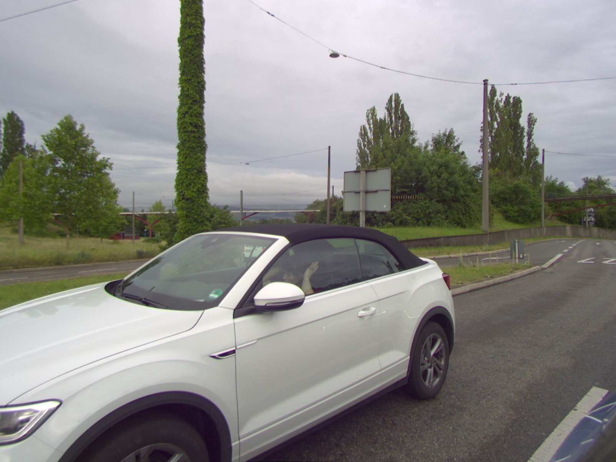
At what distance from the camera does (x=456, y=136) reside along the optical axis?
127 ft

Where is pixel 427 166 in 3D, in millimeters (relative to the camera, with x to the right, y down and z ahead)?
(10090, -5220, 32765)

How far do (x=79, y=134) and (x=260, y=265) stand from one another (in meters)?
31.5

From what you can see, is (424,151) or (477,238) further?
(424,151)

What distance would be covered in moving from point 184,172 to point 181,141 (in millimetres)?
1184

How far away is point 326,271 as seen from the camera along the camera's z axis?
13.4 ft

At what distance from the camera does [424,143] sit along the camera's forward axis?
41.5m

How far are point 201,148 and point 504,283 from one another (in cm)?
1103

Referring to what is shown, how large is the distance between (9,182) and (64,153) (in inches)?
1248

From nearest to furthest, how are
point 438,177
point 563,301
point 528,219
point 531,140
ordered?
point 563,301 → point 438,177 → point 528,219 → point 531,140

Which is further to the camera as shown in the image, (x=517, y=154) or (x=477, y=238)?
(x=517, y=154)

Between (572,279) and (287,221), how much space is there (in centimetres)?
1201

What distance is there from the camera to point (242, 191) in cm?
1636

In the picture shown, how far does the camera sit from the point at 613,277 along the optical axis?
41.0 ft

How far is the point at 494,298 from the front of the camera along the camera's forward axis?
28.1ft

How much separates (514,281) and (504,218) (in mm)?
38913

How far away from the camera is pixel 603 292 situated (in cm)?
953

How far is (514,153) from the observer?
7635 cm

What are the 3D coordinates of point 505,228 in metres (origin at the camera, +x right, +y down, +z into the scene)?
(17.55, -0.22, 34.95)

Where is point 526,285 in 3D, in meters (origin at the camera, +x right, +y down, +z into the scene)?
(5.94, 1.41, 10.71)

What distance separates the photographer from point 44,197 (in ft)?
88.2

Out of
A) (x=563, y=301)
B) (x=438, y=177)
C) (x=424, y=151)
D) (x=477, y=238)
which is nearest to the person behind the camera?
(x=563, y=301)

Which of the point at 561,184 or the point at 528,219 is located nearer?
the point at 528,219
